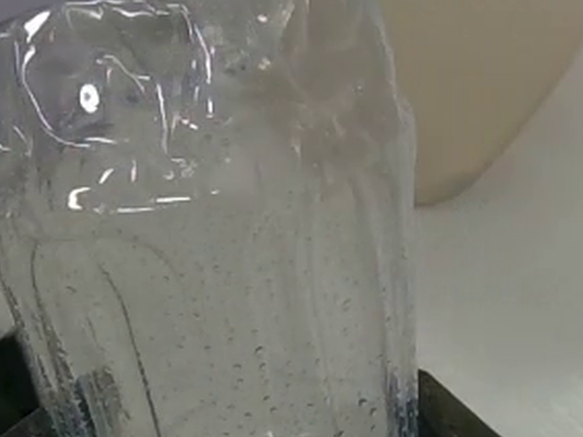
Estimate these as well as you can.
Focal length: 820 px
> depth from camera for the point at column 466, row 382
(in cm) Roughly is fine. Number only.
43
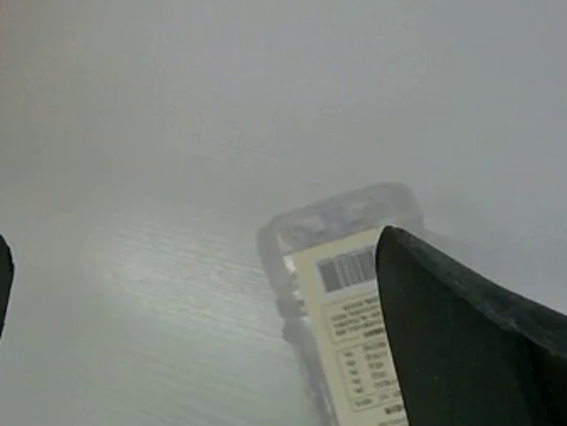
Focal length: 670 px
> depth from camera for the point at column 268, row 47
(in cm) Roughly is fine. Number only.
44
